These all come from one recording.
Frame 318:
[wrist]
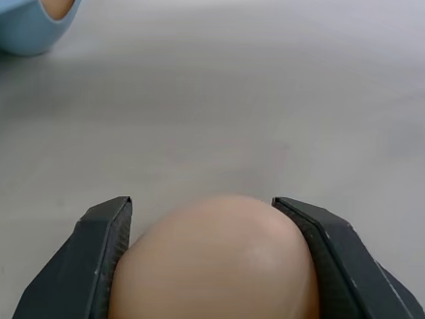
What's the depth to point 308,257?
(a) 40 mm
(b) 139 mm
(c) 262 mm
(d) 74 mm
d
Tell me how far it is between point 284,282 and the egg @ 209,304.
14 mm.
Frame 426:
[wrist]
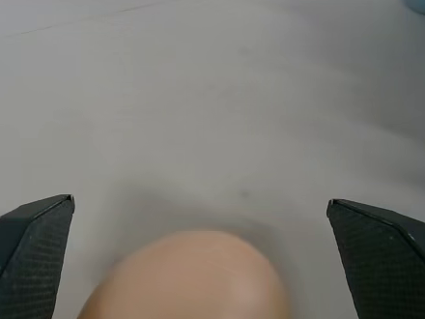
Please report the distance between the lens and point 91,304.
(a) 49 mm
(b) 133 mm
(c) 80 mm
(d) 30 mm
c
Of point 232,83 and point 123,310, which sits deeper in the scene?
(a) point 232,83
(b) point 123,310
a
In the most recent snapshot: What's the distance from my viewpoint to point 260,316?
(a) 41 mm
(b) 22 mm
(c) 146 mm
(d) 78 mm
d
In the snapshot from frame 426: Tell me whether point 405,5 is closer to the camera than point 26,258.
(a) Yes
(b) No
b
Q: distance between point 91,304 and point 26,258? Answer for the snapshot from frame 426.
22 mm.
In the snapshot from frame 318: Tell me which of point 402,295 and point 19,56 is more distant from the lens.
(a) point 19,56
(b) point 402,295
a
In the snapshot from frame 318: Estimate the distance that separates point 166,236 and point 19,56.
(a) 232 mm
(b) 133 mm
b
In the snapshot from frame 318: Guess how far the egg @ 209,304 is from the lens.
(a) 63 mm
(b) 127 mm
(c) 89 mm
a
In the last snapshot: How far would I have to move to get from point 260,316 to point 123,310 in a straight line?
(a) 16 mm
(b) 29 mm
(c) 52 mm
b
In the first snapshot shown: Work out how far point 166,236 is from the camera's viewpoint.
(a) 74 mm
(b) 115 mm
a
